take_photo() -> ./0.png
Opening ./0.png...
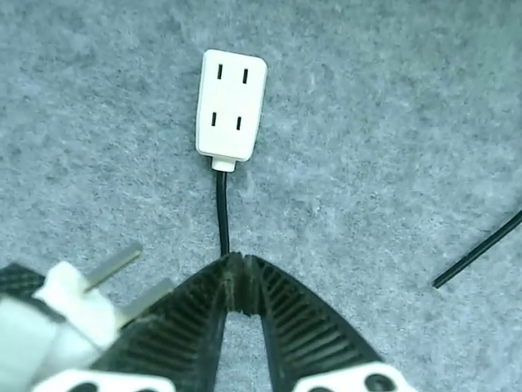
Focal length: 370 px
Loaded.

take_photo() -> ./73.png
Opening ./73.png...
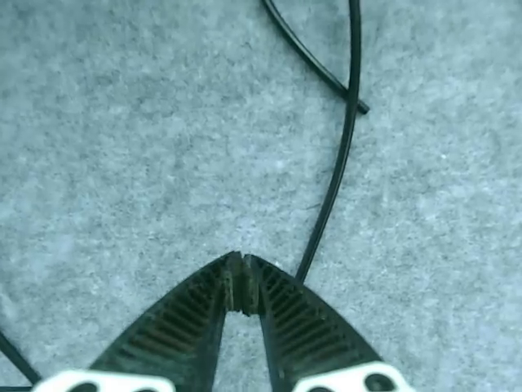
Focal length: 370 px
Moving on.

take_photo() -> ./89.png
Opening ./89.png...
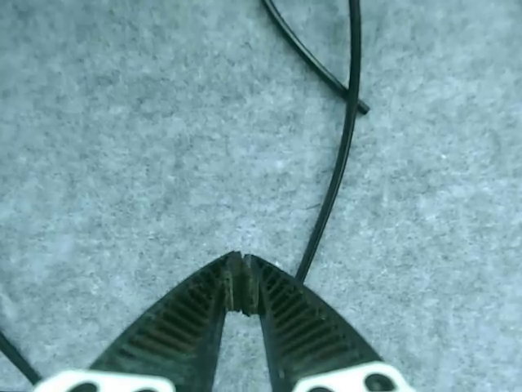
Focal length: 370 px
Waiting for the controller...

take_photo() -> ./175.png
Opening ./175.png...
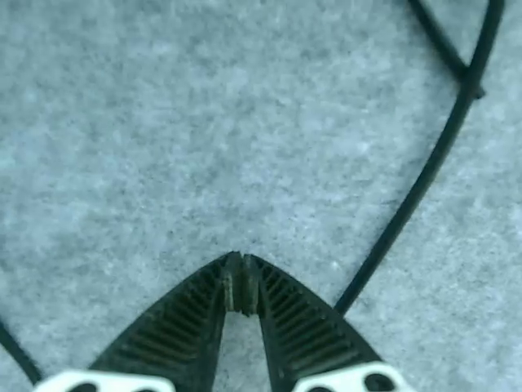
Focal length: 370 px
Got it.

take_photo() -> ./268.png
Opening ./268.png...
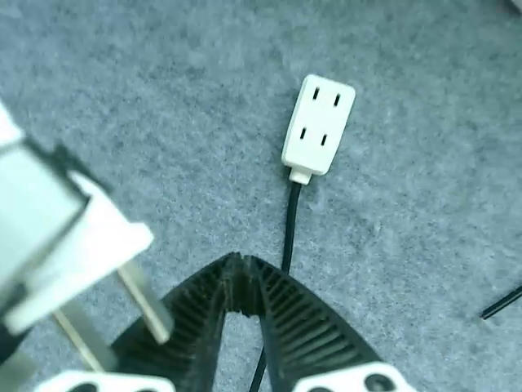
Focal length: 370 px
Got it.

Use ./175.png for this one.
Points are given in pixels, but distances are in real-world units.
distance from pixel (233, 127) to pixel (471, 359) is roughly 5 inches
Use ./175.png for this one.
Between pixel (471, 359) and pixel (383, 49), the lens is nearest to pixel (383, 49).
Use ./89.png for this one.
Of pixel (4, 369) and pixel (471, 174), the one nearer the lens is pixel (471, 174).
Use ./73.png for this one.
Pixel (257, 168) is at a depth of 5 inches.
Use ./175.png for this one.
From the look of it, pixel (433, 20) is 4 inches from the camera.
